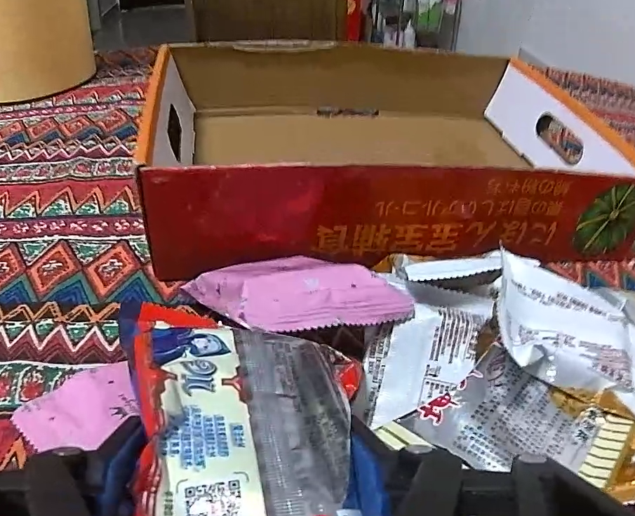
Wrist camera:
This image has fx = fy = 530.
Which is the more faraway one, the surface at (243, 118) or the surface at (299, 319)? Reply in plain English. I'd go with the surface at (243, 118).
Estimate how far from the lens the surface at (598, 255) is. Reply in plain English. That's 12.9 in.
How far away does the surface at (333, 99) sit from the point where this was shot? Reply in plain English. Maybe 18.4 in.
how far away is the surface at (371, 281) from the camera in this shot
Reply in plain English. 8.9 in or so.
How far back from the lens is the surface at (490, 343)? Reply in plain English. I'd say 7.9 in.
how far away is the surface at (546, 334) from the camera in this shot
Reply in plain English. Close to 7.2 in.
